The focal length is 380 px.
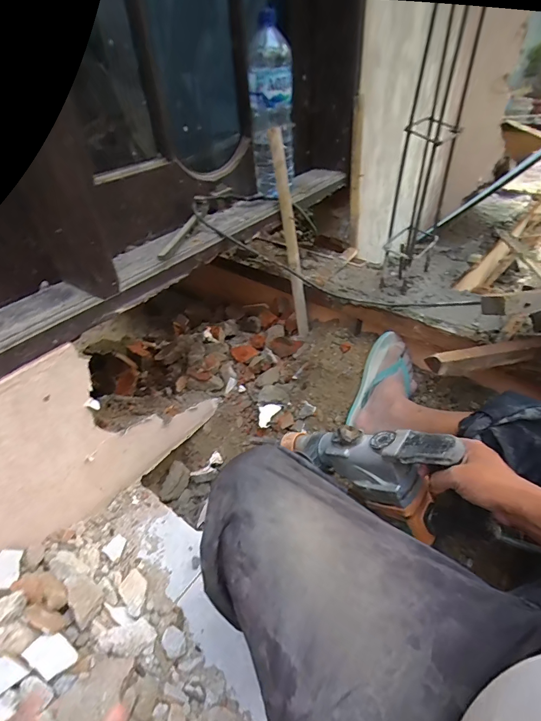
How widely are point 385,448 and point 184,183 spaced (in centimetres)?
60.7

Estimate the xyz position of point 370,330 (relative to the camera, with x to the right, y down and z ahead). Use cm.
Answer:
(24.5, -7.4, 93.5)

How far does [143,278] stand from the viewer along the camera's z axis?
0.617m

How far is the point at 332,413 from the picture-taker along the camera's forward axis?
86.1 centimetres

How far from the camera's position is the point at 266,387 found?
0.883 metres

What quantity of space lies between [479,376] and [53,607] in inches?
33.61

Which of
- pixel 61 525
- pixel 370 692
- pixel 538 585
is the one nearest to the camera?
pixel 370 692

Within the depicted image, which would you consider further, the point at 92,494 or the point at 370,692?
the point at 92,494

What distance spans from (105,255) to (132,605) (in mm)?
532

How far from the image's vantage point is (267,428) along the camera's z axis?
0.877m

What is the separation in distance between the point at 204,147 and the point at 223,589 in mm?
877

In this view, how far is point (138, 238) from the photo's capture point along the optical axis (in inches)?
28.81

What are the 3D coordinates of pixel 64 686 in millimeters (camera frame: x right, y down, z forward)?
(-255, 404, 463)

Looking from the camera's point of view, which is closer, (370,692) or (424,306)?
(370,692)

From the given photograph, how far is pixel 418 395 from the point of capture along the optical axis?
0.876 metres

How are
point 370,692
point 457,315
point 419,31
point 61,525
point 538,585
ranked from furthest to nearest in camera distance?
point 419,31 → point 457,315 → point 61,525 → point 538,585 → point 370,692

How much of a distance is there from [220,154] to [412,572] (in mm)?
880

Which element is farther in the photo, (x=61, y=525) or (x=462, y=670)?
(x=61, y=525)

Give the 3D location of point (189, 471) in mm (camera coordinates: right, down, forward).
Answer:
(-185, 253, 862)

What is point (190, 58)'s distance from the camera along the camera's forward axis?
0.759 metres

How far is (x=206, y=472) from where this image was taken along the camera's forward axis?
0.842 m

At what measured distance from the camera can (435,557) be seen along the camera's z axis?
428mm

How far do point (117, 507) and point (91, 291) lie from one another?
418mm
